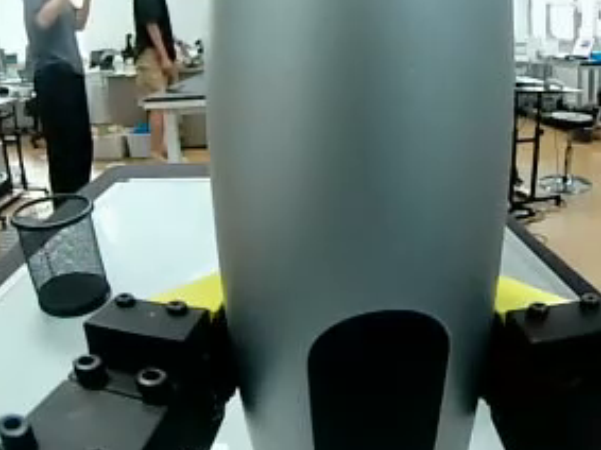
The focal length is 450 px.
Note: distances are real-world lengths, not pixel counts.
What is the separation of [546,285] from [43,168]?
408.9cm

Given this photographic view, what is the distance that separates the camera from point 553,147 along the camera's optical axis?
328.9cm

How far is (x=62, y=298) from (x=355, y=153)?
40.3 centimetres

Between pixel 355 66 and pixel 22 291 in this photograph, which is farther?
pixel 22 291

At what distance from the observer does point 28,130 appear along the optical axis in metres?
4.710

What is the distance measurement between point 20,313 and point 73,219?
0.125 meters

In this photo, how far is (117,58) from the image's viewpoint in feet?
13.633

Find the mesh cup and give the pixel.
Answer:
(66, 253)

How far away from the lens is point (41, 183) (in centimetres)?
317.3

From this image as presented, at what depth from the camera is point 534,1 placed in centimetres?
423.2

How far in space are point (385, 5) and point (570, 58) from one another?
463.6 centimetres

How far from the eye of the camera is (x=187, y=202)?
2.191ft

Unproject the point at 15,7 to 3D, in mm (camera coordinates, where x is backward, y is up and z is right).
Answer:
(-4819, 2649, -4121)

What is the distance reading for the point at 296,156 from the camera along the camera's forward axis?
0.066 metres

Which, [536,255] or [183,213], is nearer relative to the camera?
[536,255]

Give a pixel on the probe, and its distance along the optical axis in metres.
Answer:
(364, 145), 0.063 metres

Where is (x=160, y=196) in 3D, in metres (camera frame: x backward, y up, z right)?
(-0.699, 0.038, -0.225)

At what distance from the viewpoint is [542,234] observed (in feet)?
6.679

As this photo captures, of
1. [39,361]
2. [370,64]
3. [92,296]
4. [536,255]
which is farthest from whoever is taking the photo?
[536,255]
